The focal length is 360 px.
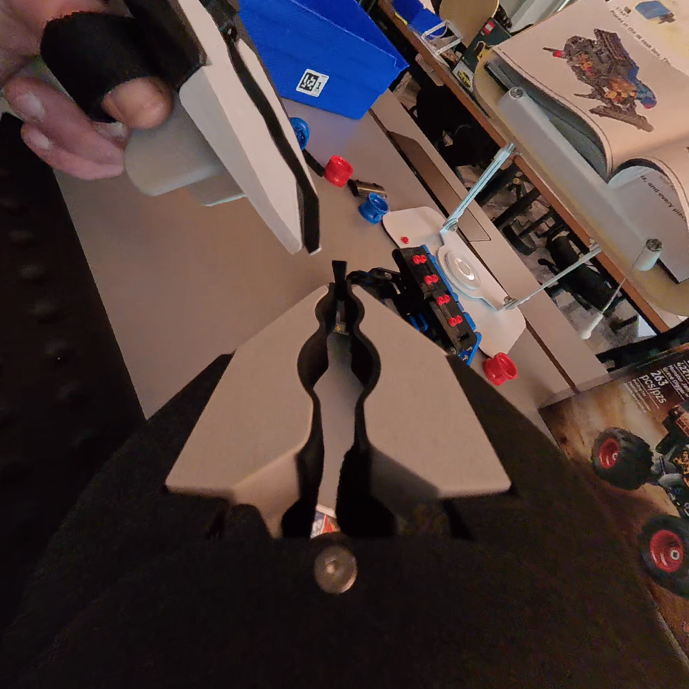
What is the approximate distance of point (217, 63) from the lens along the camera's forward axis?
0.112 m

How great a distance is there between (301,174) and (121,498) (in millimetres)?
134

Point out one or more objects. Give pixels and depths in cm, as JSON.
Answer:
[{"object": "open instruction booklet", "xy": [634, 87], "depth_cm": 31.3}]

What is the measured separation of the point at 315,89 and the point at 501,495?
546 millimetres

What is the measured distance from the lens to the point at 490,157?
6.258 ft

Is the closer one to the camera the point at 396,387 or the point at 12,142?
the point at 396,387

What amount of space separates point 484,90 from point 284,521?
43.7 centimetres

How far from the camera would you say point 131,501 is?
0.063 metres

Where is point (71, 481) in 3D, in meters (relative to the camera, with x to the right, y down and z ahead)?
(-0.105, 0.052, 0.141)

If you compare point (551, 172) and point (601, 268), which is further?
point (601, 268)

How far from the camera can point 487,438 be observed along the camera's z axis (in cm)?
7.5

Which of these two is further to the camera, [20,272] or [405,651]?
[20,272]

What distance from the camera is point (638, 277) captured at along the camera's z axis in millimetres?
317

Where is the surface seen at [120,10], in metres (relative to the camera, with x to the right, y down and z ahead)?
(-0.079, -0.119, 0.118)

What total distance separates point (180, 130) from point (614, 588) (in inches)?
6.58

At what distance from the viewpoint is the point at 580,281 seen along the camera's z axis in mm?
2100

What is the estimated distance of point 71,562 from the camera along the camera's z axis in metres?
0.055

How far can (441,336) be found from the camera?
23.0cm
